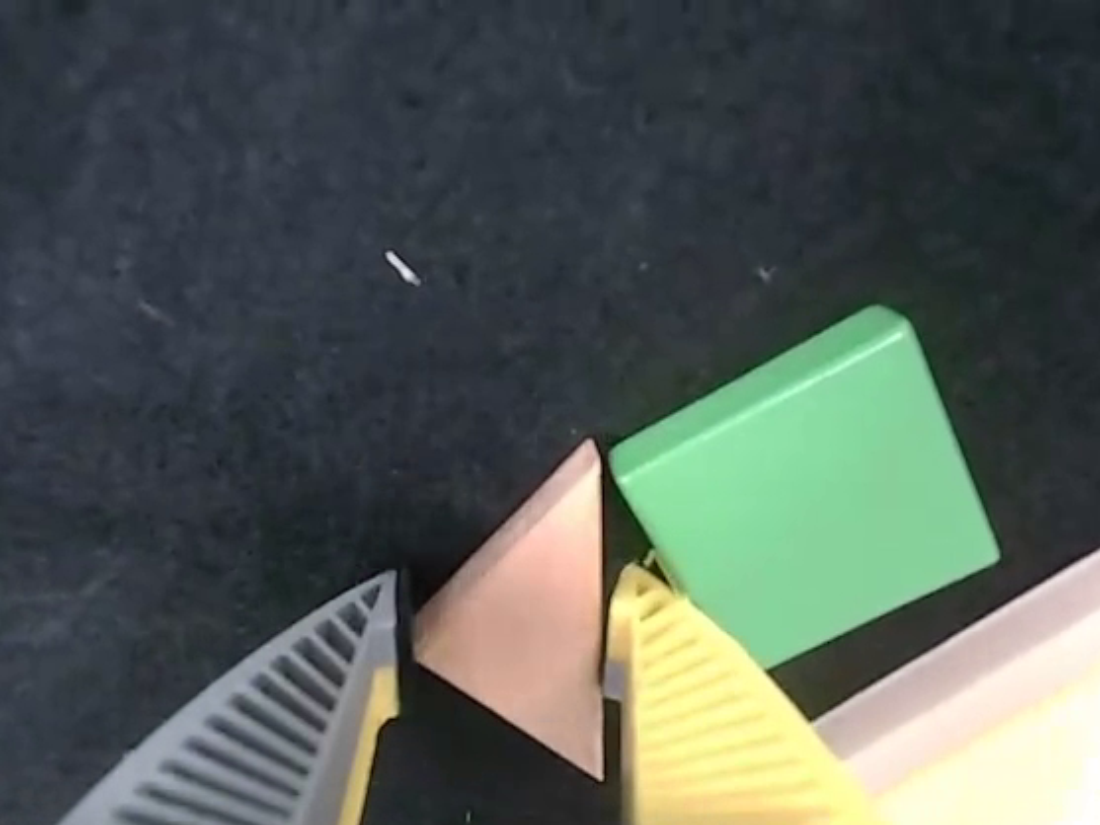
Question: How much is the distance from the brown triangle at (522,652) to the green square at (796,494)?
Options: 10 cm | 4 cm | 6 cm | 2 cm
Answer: 4 cm

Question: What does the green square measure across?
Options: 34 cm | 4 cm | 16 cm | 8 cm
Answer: 4 cm

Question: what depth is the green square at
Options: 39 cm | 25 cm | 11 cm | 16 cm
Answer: 11 cm

